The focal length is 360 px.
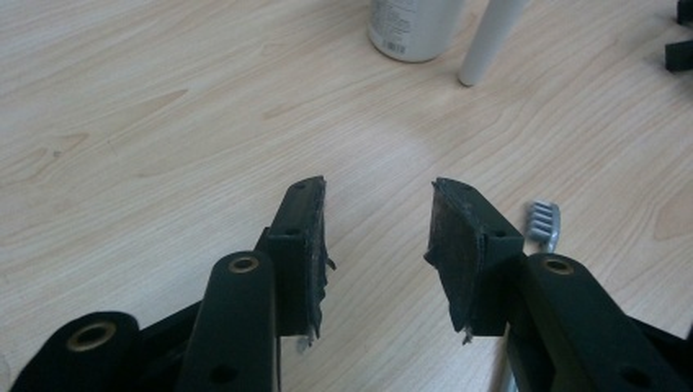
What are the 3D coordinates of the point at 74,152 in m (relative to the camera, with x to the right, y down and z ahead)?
(-0.179, -0.029, 0.231)

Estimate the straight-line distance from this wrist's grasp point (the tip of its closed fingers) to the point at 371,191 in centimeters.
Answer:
12.0

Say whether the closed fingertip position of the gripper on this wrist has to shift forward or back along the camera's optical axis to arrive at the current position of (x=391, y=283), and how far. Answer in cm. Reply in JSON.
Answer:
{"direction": "forward", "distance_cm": 9.3}

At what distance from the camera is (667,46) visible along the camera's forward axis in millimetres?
289

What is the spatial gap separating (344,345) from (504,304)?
0.130 m

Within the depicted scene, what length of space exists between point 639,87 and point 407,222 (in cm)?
24.3

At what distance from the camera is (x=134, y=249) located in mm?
206

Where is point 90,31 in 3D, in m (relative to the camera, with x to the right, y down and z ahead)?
(-0.204, -0.132, 0.281)

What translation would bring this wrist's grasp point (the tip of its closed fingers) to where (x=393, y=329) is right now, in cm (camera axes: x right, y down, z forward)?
(1.6, 6.6, 8.2)

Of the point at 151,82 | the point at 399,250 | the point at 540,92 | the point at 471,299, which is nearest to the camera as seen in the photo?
the point at 471,299

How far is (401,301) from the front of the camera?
7.97 inches

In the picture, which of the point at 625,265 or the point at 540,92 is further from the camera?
the point at 540,92

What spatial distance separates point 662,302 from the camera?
0.211 meters

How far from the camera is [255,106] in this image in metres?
0.257

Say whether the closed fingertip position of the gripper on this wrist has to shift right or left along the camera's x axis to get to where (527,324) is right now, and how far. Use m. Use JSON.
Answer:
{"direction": "right", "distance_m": 0.026}

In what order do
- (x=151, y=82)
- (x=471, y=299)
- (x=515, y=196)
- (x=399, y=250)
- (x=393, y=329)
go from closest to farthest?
(x=471, y=299) → (x=393, y=329) → (x=399, y=250) → (x=515, y=196) → (x=151, y=82)

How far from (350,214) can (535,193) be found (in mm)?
127

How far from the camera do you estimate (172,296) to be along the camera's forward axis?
0.642ft

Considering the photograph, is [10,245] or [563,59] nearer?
[10,245]

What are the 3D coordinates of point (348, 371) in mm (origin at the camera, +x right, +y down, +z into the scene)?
(1, 92, 185)

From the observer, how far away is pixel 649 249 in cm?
22.7

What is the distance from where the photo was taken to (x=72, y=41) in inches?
10.83

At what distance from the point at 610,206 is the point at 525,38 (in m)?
0.165

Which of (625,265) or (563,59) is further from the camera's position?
(563,59)

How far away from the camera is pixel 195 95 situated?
0.849ft

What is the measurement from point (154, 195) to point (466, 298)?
0.205 m

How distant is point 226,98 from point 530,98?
234 mm
